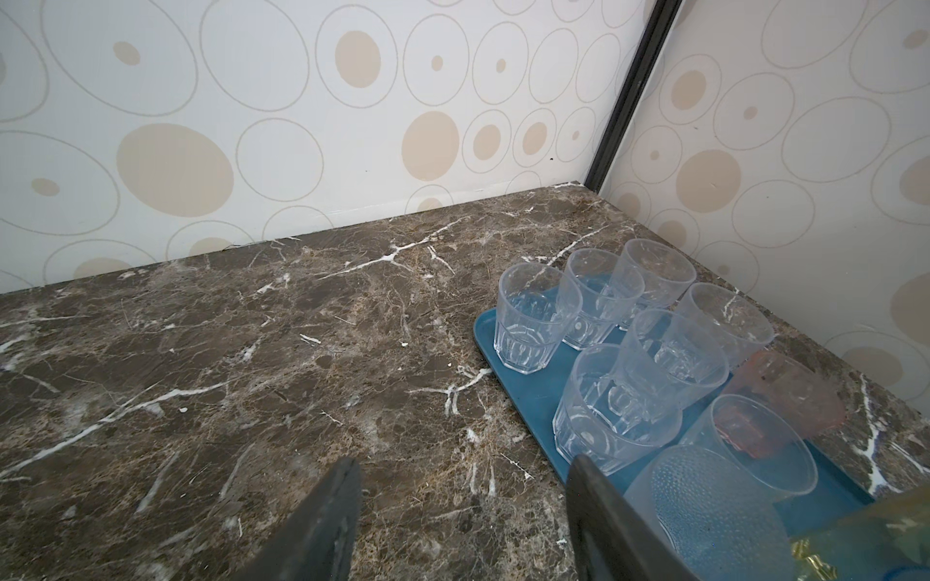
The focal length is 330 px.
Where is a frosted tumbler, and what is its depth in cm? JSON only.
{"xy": [537, 293], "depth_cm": 37.4}
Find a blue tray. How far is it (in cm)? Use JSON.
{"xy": [534, 390], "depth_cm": 35.1}
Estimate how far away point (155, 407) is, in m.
0.292
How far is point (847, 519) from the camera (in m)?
0.302
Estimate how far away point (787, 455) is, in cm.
26.2
